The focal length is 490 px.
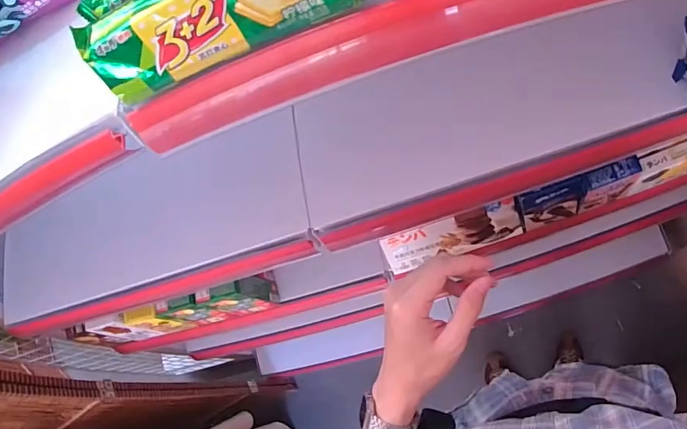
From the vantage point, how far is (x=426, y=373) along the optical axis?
36.9 centimetres

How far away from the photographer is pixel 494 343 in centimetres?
148.5

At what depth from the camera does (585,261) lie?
4.187 ft

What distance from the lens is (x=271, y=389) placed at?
1.68 metres

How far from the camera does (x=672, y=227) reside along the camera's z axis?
122.9 centimetres

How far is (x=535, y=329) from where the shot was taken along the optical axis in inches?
56.10

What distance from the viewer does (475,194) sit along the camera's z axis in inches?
20.22

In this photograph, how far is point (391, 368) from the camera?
0.39 metres
